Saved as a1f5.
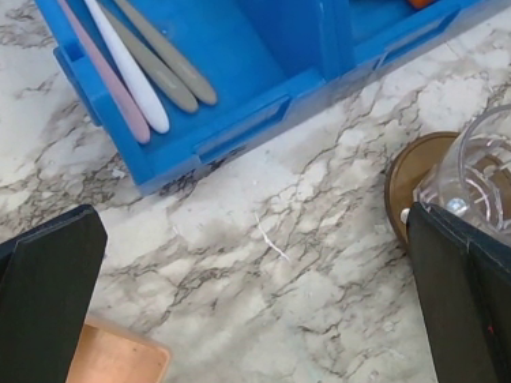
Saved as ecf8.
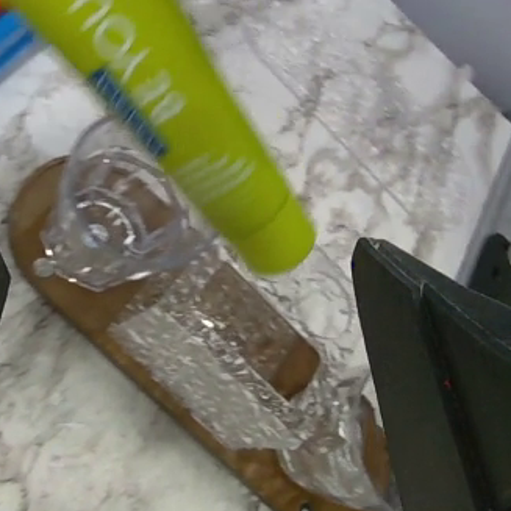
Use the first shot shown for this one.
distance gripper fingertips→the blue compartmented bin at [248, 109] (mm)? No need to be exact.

approximately 196 mm

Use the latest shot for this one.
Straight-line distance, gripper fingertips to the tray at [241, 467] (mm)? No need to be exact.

approximately 266 mm

